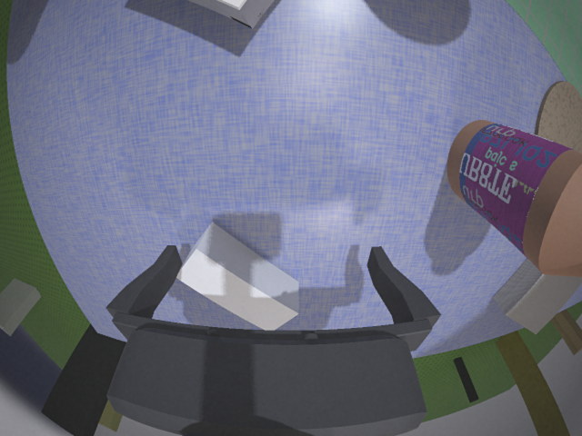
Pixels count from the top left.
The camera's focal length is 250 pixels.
Operator: Could you work out the distance between the block seen at column 240, row 280 and the bottle seen at column 523, row 191?
Robot: About 151mm.
Operator: I'd like to know which is nearer the camera: the bottle seen at column 523, row 191 or the block seen at column 240, row 280.
Robot: The bottle.
Operator: Next, the distance between the spot at pixel column 201, row 122 and the coaster seen at column 546, row 120.
Robot: About 246mm.
Operator: What's the distance to the spot at pixel column 261, row 80 from the camera position?
Robot: About 114mm.
Operator: Is distance camera to the coaster seen at column 546, row 120 smaller than 43mm?
Robot: No.
Operator: How far into the scene is the spot at pixel column 383, row 202, counting from the camera?
Robot: About 145mm.
